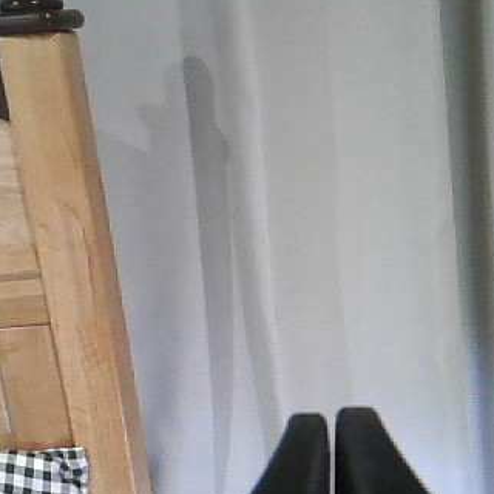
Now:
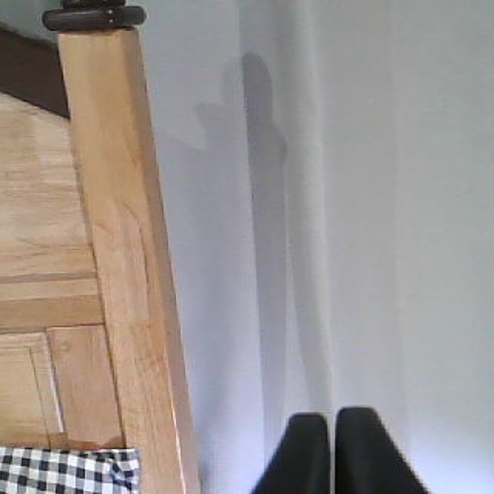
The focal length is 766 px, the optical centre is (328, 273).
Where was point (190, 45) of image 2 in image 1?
[132, 48]
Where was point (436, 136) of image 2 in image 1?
[374, 136]
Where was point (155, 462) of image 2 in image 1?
[103, 460]
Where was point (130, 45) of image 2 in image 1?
[69, 48]
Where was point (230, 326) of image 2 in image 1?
[178, 324]
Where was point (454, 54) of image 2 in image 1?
[389, 57]
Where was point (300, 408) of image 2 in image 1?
[249, 404]
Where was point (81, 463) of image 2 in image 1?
[29, 463]
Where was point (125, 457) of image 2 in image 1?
[74, 456]
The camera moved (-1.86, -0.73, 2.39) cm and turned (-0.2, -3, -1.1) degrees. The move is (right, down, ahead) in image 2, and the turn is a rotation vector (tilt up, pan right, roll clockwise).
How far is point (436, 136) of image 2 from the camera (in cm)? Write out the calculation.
Same point in image 1: (374, 136)
Lens distortion: small
With the camera's turn undone = (374, 136) rotated by (0.2, 3, 1.1) degrees = (417, 134)
Parallax in x = 417 - 436 = -19 px
Pixels from centre = 417 - 328 = 89 px
Depth = (focal length × move right - pixels from centre × move ahead) / parallax = (766 × (-1.86) - 89 × 2.39) / (-19) = (-1424.76 - 212.71) / (-19) = -1637.47 / (-19) = 86.2 cm
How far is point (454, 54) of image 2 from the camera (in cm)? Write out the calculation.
Same point in image 1: (389, 57)
Lens distortion: small
With the camera's turn undone = (389, 57) rotated by (0.2, 3, 1.1) degrees = (434, 54)
Parallax in x = 434 - 454 = -20 px
Pixels from centre = 434 - 328 = 106 px
Depth = (focal length × move right - pixels from centre × move ahead) / parallax = (766 × (-1.86) - 106 × 2.39) / (-20) = (-1424.76 - 253.34) / (-20) = -1678.1 / (-20) = 83.9 cm
